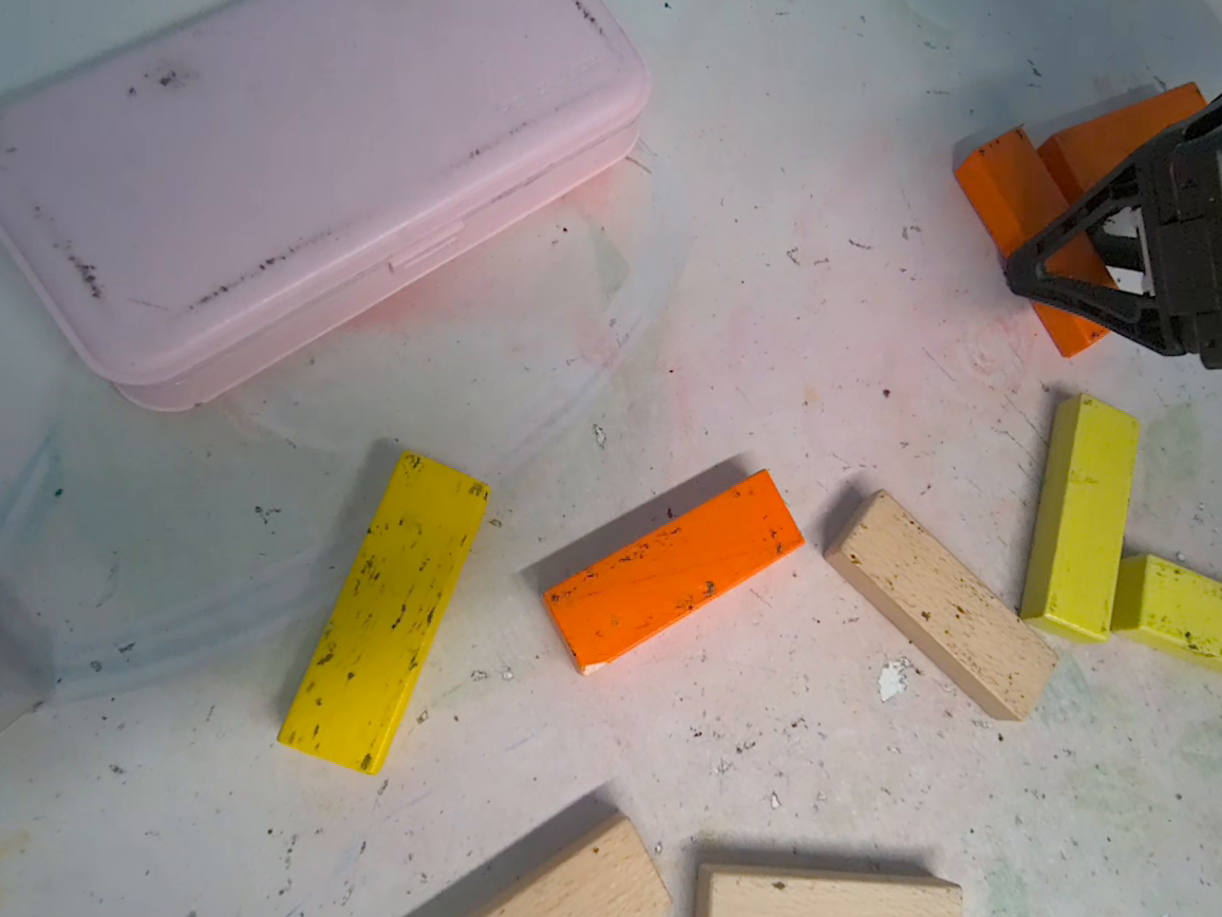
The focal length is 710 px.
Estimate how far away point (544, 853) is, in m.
0.226
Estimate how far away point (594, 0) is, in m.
0.243
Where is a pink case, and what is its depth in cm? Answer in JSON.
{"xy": [307, 139], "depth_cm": 21.5}
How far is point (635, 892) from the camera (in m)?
0.216
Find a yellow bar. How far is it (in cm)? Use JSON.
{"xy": [380, 610], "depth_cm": 21.4}
